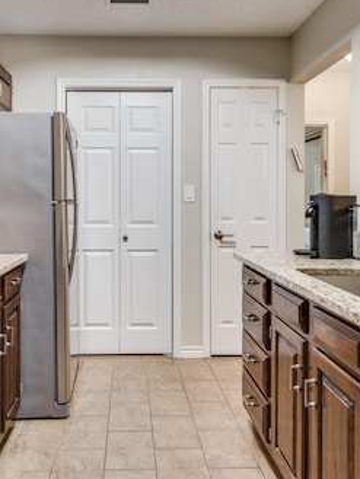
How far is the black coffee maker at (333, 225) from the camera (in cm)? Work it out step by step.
Edge pixels: (329, 193), (329, 259)
Physical size ≈ 31.9 cm
Size in pixels = 259 - 193 = 66 px
Focal length ≈ 440 px
Distance from the camera = focal length × physical size / size in pixels = 440 × 31.9 / 66 = 212.7 cm
